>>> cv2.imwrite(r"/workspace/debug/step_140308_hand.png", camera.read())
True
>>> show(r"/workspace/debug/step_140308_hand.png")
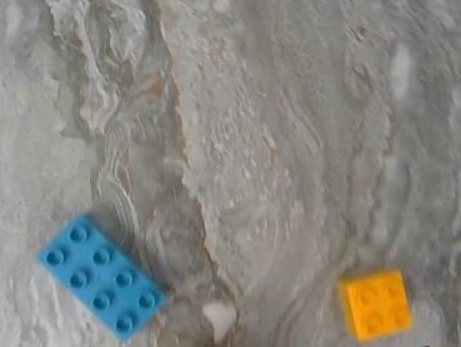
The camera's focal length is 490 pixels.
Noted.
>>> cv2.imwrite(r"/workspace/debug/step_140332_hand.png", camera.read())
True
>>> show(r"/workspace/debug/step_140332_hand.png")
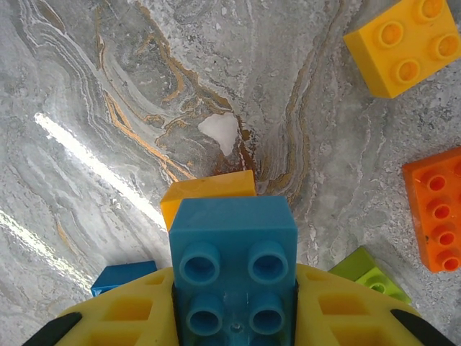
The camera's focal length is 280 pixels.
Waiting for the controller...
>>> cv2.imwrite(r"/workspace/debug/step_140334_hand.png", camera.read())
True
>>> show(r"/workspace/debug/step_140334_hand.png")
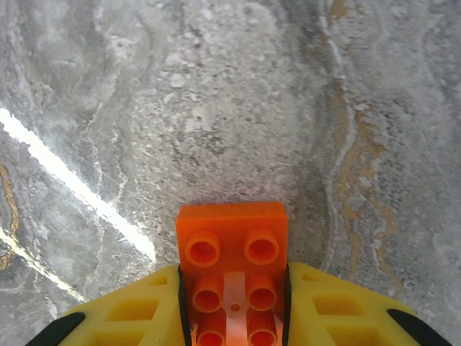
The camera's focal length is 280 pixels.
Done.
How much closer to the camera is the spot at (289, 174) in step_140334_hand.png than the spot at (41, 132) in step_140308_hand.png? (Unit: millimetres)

181

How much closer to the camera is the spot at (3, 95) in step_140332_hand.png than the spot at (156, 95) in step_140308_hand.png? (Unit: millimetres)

136

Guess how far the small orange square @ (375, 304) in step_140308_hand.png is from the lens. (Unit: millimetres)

265

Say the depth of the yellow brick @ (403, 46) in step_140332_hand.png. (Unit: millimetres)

110

